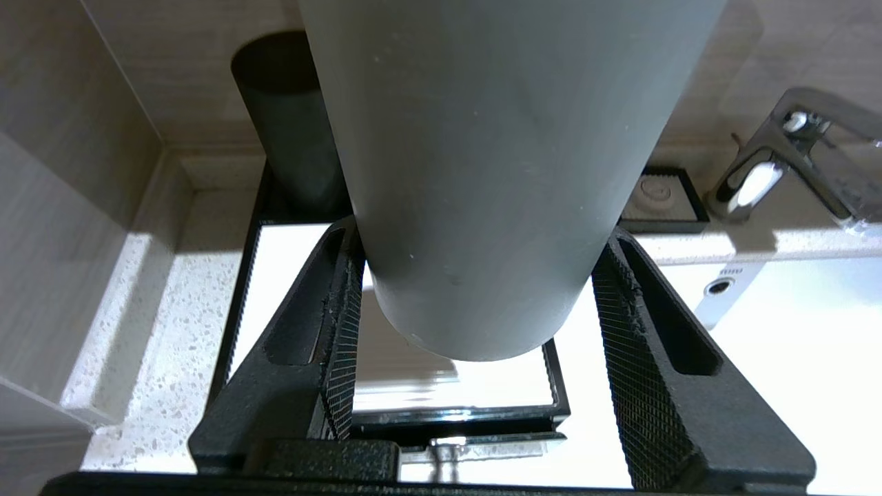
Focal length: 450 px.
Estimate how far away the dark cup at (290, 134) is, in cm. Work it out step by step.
Real span ~ 13.2 cm
Opposite edges: (264, 36), (314, 220)
Apparent span = sqrt((314 - 264)**2 + (220 - 36)**2) = 191 px
Depth = focal length * real span / apparent span = 450 * 13.2 / 191 = 31.1 cm
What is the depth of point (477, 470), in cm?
30.9
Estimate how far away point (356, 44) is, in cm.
6.4
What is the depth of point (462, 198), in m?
0.08
